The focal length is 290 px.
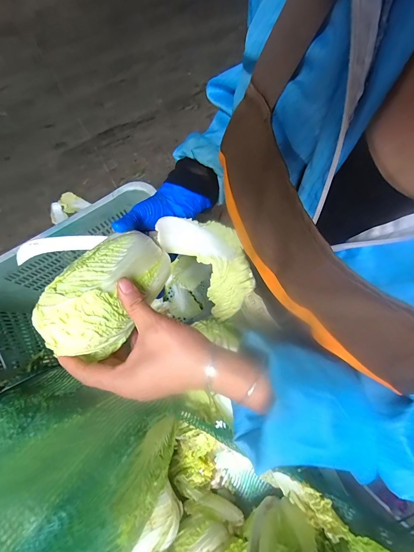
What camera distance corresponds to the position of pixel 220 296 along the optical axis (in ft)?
1.177

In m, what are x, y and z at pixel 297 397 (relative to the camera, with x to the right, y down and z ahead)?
(0.066, 0.089, 0.211)

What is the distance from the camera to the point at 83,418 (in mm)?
351

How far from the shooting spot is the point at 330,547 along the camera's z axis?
324mm

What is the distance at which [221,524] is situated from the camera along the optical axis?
16.01 inches

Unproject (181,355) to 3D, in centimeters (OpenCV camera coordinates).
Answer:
(-2.1, 6.4, 23.4)

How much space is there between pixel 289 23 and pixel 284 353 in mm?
235

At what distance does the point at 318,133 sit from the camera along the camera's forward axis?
0.188m

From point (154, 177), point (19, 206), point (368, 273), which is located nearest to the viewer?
point (368, 273)

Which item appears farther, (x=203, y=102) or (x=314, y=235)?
(x=203, y=102)

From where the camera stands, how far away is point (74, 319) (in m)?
0.237

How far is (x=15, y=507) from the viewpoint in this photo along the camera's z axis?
29.0 centimetres

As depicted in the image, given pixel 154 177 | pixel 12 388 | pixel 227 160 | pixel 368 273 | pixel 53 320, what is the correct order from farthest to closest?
1. pixel 154 177
2. pixel 12 388
3. pixel 227 160
4. pixel 53 320
5. pixel 368 273

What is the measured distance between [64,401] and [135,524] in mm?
166

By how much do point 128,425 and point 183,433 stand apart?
0.149m

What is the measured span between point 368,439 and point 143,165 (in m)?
1.606

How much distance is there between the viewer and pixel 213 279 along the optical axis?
0.376 meters

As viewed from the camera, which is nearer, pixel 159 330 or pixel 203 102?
pixel 159 330

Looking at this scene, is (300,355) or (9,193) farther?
(9,193)

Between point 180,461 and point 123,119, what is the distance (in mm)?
1731

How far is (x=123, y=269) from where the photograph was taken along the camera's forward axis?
27.1 cm

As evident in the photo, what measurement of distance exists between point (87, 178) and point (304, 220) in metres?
1.628

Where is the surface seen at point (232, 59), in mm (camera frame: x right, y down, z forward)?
(138, -1165, 1551)
